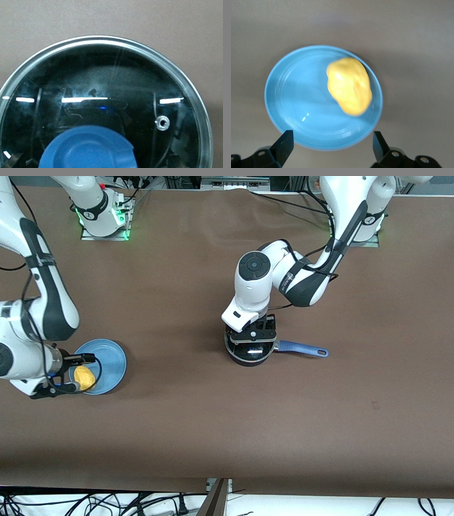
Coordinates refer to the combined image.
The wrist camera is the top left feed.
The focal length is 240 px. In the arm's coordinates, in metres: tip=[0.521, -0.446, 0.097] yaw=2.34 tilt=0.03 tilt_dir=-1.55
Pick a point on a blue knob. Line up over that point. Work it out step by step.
Blue knob: at (92, 165)
Going straight down, the gripper lands at: (97, 159)
Error right in the picture ≈ 0.001 m
Error up in the picture ≈ 0.011 m (measured parallel to the ground, though from here the point appears below the landing spot)
Picture right, in the arm's axes = (cos(yaw), sin(yaw)) = (cos(2.34), sin(2.34)) = (-0.696, 0.718)
Picture up, in the arm's axes = (-sin(yaw), cos(yaw)) = (-0.718, -0.696)
Move = error right · picture right + error up · picture up = 0.001 · (-0.696, 0.718) + 0.011 · (-0.718, -0.696) = (-0.009, -0.007) m
New position = tip + move = (0.521, -0.446) + (-0.009, -0.007) = (0.512, -0.453) m
Distance to move = √((-0.009)² + (-0.007)²) = 0.011 m
Already lined up (within 0.02 m)? 0.011 < 0.02, so yes
